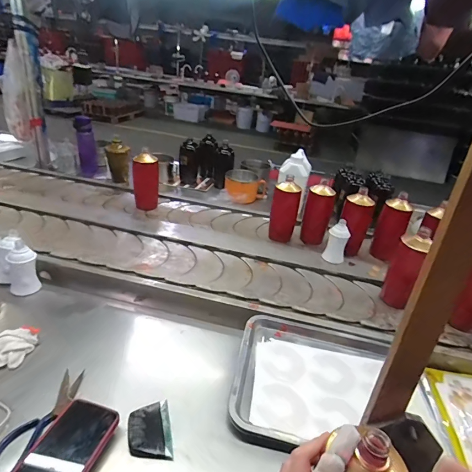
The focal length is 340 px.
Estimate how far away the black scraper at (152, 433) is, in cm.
49.6
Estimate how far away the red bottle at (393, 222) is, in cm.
98.0
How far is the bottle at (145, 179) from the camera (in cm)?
112.1
